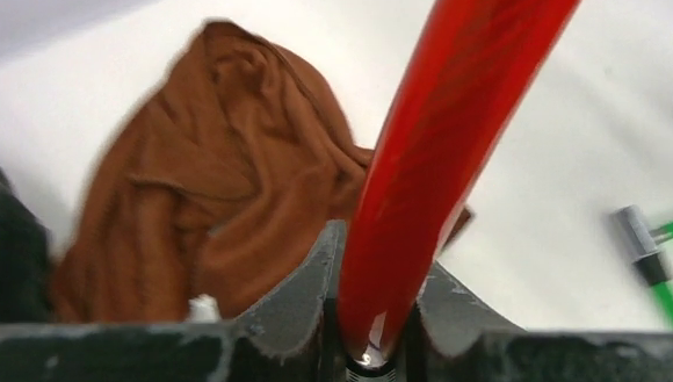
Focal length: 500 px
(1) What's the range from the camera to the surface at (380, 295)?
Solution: It's roughly 8.2 centimetres from the lens.
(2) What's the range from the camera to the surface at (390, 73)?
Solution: It's roughly 48.5 centimetres from the lens.
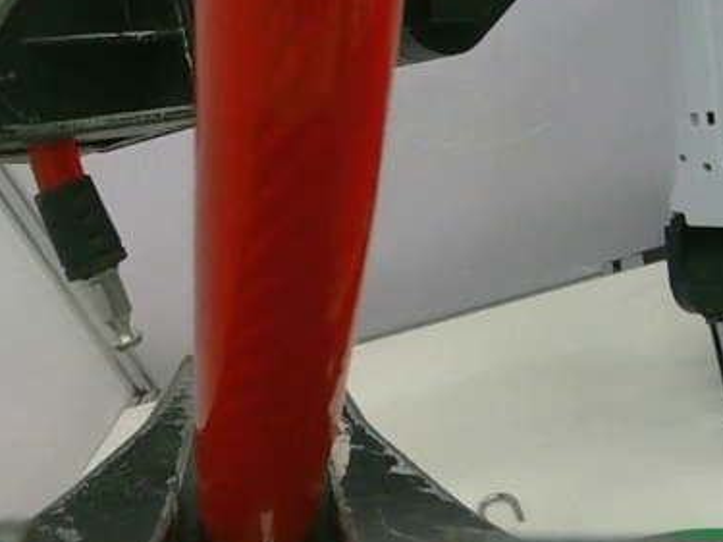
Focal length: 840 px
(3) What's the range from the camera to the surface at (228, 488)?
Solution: It's roughly 8.5 centimetres from the lens.
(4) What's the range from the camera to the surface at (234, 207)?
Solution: It's roughly 6.6 centimetres from the lens.
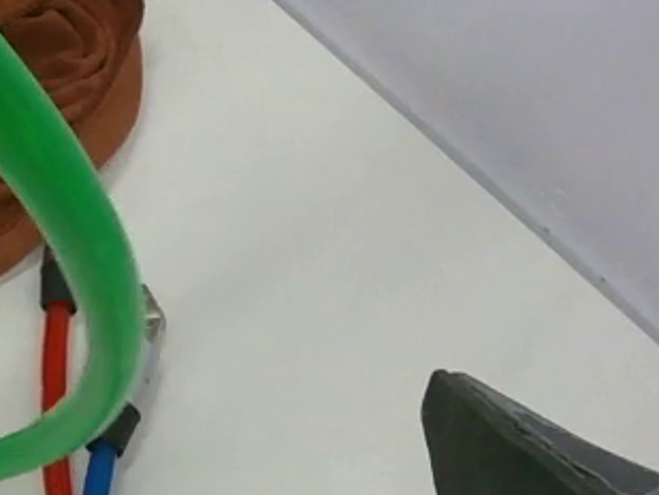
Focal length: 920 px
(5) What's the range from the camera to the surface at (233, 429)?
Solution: It's roughly 46.9 centimetres from the lens.
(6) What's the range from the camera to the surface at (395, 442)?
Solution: It's roughly 51.0 centimetres from the lens.
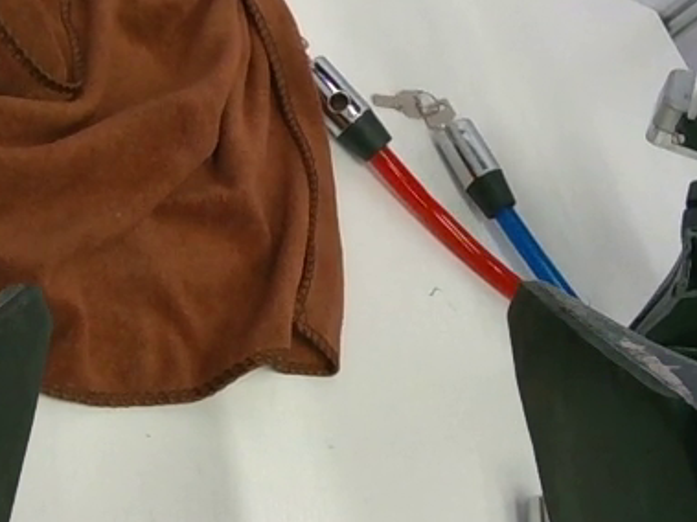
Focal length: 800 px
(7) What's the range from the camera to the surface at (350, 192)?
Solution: It's roughly 42.2 centimetres from the lens.
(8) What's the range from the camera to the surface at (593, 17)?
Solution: It's roughly 77.0 centimetres from the lens.
